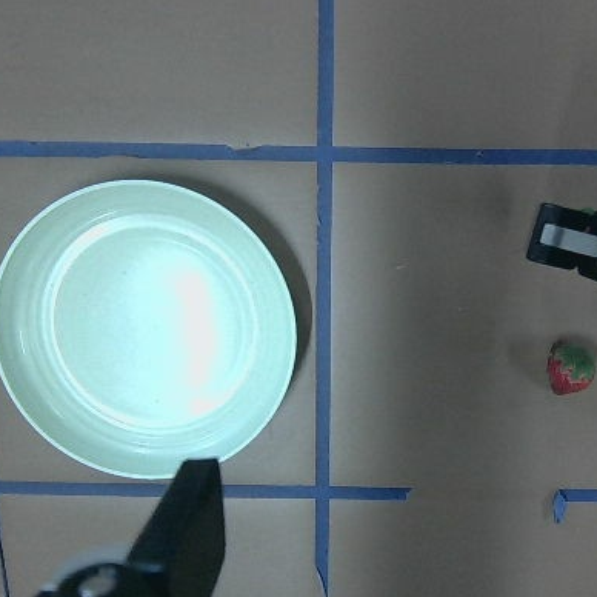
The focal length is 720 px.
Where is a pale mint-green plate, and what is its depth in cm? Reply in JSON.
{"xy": [145, 333], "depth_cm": 48.7}
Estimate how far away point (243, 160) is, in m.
0.47
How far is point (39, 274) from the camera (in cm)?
47.3
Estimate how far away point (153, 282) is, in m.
0.48
